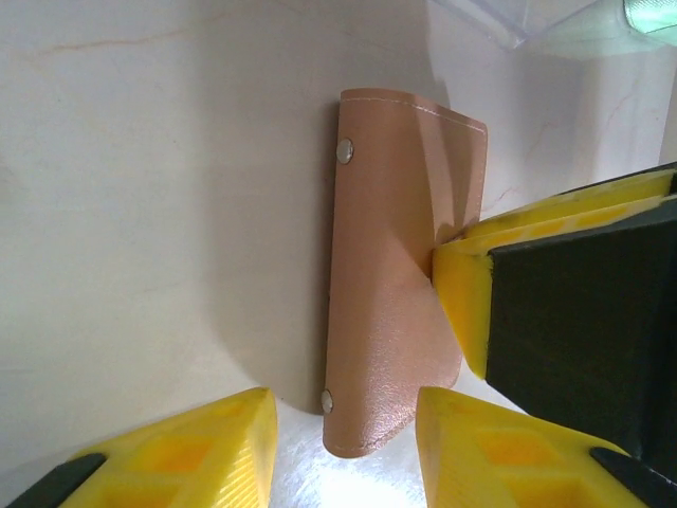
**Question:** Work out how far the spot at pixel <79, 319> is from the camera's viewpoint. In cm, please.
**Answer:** 8.0 cm

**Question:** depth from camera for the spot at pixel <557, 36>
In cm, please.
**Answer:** 22.7 cm

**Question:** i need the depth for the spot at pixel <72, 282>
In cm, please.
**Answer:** 7.8 cm

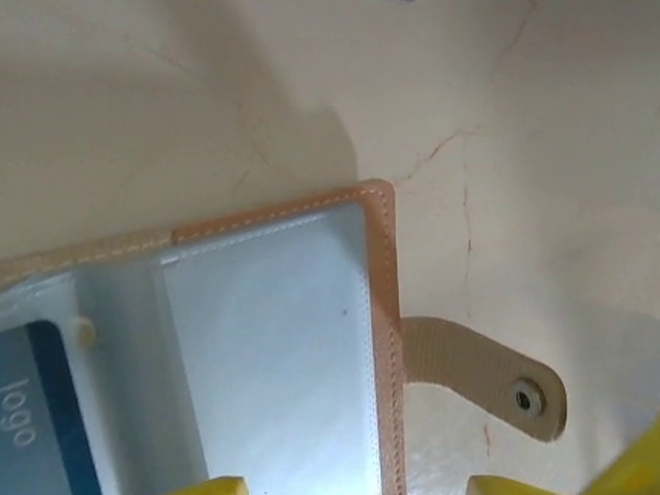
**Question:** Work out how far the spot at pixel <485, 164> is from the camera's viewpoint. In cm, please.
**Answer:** 17.9 cm

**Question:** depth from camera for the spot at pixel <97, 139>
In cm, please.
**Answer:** 10.8 cm

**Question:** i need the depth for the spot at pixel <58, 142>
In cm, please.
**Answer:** 10.4 cm

